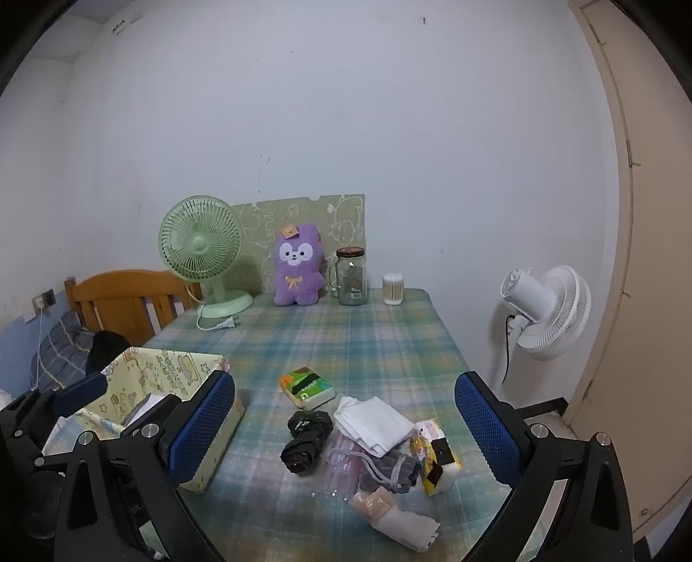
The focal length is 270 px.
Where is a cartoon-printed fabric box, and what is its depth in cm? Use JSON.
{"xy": [140, 371], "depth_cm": 32.5}
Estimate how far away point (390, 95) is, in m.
0.582
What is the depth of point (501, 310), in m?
0.794
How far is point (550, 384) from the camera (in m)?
0.934
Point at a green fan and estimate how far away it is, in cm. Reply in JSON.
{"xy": [200, 234], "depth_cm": 54.1}
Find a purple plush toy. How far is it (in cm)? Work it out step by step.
Pixel: (299, 279)
Opposite edges: (298, 225), (299, 304)
Apparent size = sqrt((299 - 298)**2 + (304 - 225)**2) = 79 px
Actual size ~ 21.7 cm
Depth = focal length * actual size / apparent size = 270 * 21.7 / 79 = 74.2 cm
